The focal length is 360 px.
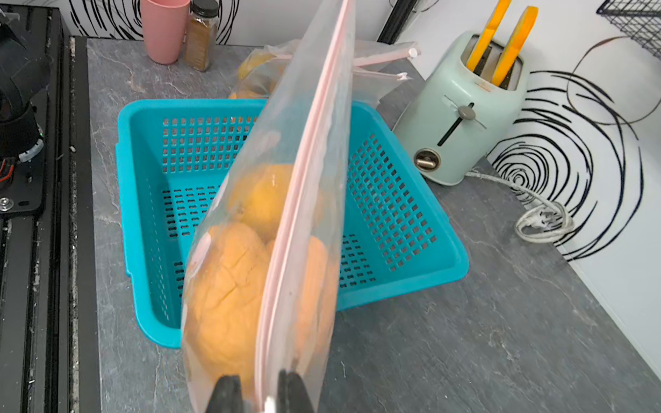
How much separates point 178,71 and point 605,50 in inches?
26.25

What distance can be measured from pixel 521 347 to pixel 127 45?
0.736 m

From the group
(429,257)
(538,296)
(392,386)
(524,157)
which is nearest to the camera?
(392,386)

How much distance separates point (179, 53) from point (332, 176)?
585 millimetres

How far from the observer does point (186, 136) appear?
42.3 cm

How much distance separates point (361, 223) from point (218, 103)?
0.254m

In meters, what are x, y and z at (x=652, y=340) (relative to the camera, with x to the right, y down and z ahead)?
(0.434, 0.172, 0.616)

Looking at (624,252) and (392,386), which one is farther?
(624,252)

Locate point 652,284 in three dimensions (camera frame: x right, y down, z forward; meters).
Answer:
(0.435, 0.098, 0.612)

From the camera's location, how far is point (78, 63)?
501 millimetres

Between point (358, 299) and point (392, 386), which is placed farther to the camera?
point (392, 386)

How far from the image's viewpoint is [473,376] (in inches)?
19.09

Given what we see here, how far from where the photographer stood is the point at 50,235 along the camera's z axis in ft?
1.150

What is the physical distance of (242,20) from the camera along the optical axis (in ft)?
2.369

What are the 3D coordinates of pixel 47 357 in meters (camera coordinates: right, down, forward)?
(-0.267, 0.135, 0.300)

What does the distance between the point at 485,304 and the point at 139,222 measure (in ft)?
1.546

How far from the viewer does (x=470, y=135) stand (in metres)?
0.574

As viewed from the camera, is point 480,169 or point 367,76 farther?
point 480,169

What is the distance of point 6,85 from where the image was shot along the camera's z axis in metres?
0.286

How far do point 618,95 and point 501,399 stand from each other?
1.465ft

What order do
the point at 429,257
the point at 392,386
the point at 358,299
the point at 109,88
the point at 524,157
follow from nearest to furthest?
the point at 358,299 → the point at 392,386 → the point at 429,257 → the point at 109,88 → the point at 524,157

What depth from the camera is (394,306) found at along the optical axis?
0.495 m

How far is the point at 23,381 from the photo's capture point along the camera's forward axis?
28.2cm
